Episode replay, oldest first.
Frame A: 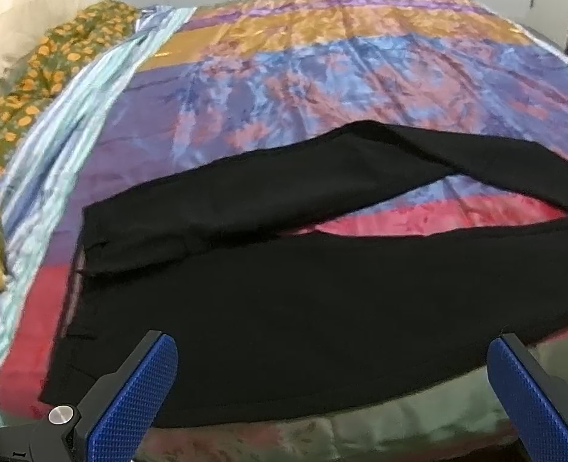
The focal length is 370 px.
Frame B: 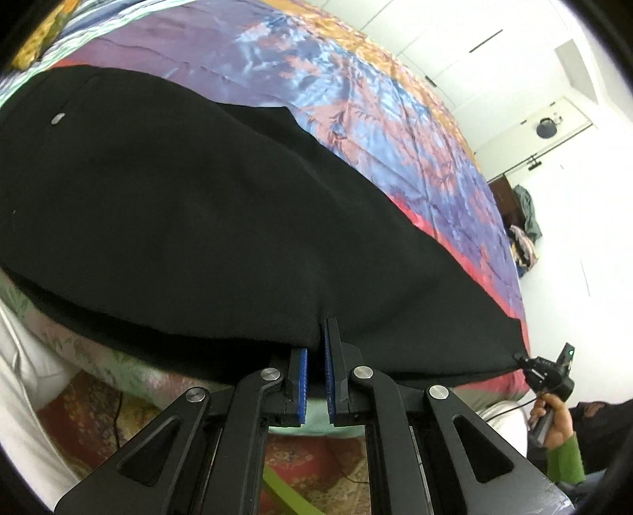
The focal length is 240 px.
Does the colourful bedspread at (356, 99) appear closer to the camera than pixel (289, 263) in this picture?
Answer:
no
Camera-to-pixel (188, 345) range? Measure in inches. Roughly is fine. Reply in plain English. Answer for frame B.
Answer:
5 inches, roughly.
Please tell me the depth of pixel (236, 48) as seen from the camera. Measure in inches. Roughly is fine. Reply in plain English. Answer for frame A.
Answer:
Estimated at 39 inches.
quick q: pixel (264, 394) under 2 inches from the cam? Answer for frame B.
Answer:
no
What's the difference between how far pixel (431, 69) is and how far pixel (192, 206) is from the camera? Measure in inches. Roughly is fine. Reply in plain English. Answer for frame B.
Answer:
About 55 inches further away.
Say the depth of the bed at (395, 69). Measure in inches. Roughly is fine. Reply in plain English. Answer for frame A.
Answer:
About 30 inches from the camera.
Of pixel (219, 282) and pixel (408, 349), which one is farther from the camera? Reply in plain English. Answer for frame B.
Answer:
My answer is pixel (408, 349).
